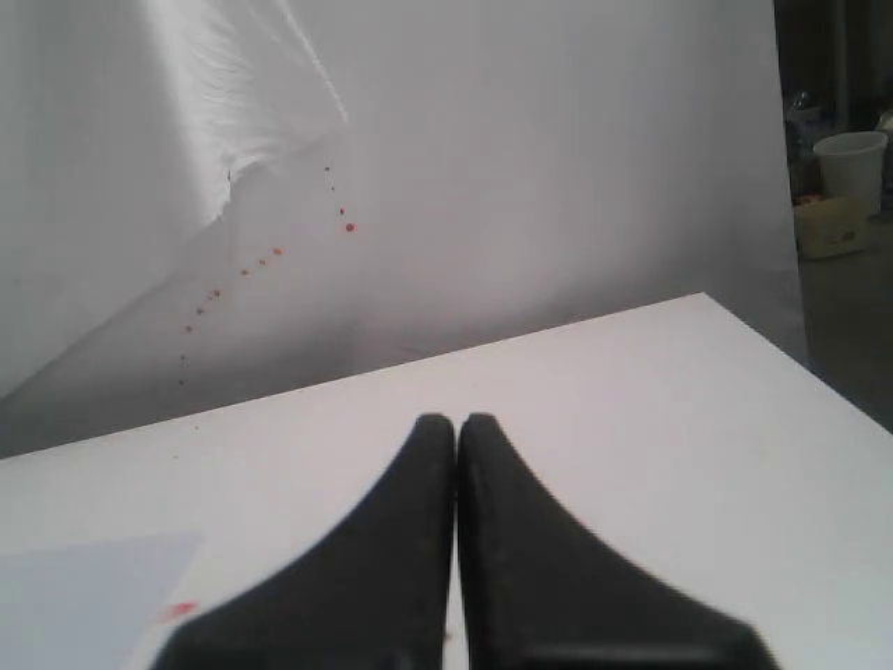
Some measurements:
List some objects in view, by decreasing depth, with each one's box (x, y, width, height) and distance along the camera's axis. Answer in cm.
1. white bucket: [813, 131, 74, 85], 279.9 cm
2. cardboard box: [794, 198, 74, 62], 258.1 cm
3. white plastic sheet: [0, 0, 805, 452], 71.7 cm
4. white plastic sheet: [0, 0, 346, 396], 65.8 cm

